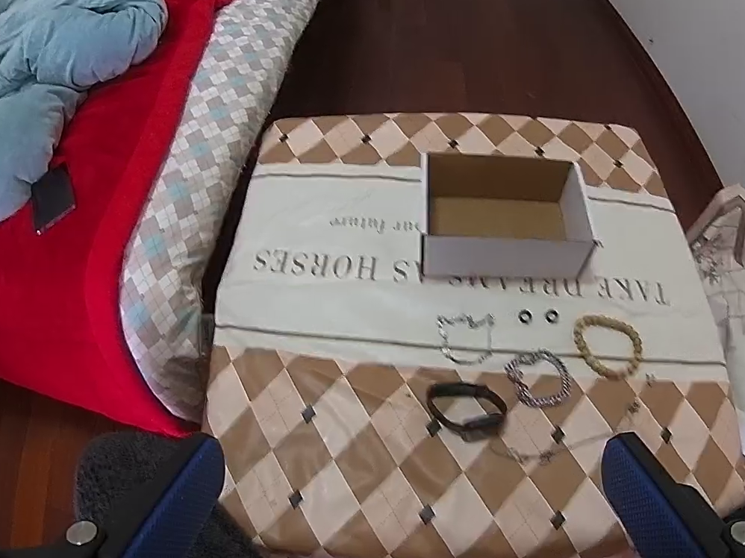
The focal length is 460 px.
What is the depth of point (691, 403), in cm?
42.1
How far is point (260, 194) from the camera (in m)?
0.562
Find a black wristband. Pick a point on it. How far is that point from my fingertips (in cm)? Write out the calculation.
Where the fingertips would meet: pixel (410, 420), depth ≈ 13.1 cm
Black wristband: pixel (491, 421), depth ≈ 41.6 cm
Forward = object depth - fingertip depth = 41.6 - 13.1 = 28.5 cm
Right of the fingertips ≈ 7.6 cm
Down from the fingertips ≈ 7.8 cm
Total distance = sqrt(forward^2 + right^2 + down^2) = sqrt(28.5^2 + 7.6^2 + 7.8^2) = 30.5 cm
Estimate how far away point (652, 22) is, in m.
1.356
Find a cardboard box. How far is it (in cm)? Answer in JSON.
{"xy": [496, 212], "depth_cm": 54.1}
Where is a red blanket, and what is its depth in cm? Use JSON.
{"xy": [27, 310], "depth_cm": 45.5}
